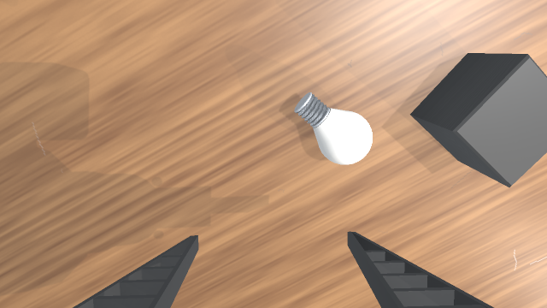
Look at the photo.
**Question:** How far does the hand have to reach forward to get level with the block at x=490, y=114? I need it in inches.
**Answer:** 0.9

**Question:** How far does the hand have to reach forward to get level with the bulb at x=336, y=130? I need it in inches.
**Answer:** 1.6

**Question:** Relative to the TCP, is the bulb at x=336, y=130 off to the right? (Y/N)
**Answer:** Y

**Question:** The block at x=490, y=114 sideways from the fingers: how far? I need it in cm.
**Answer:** right by 10.1

